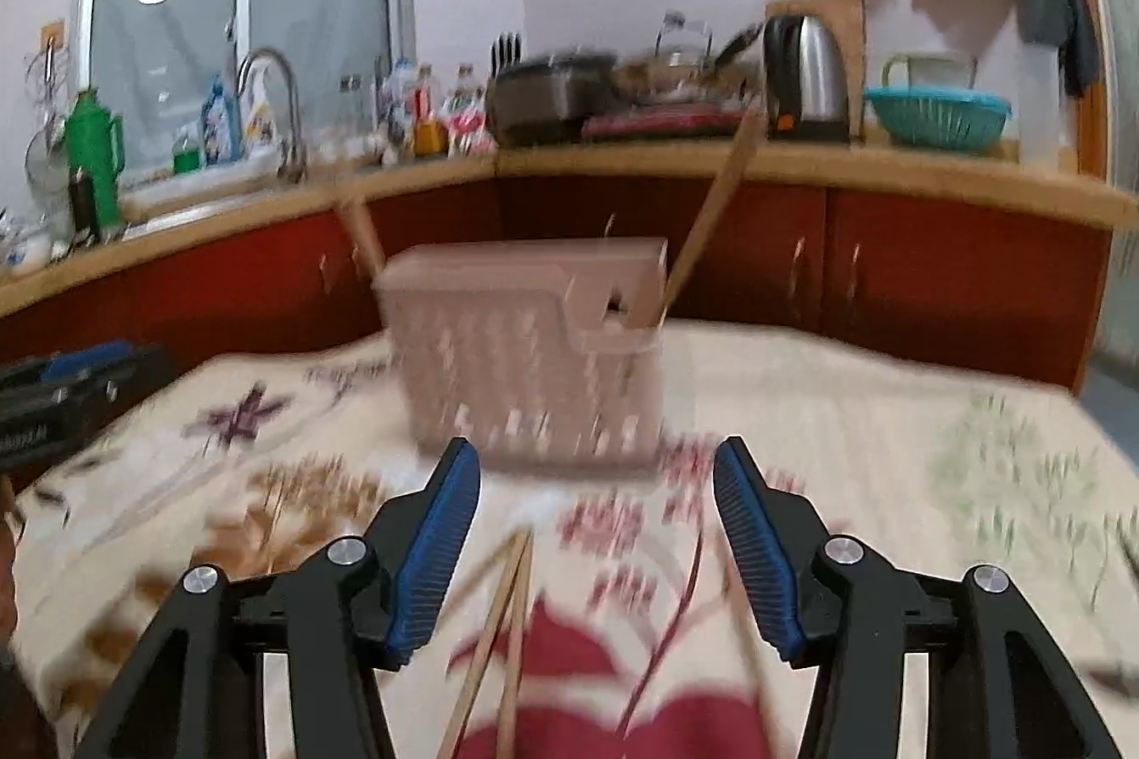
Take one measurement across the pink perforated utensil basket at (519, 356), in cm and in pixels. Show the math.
Physical size ≈ 15.4 cm
Opposite edges: (520, 242), (520, 468)
Apparent size = 468 - 242 = 226 px
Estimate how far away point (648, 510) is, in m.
0.311
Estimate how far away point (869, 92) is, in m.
0.785
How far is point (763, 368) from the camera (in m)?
0.503
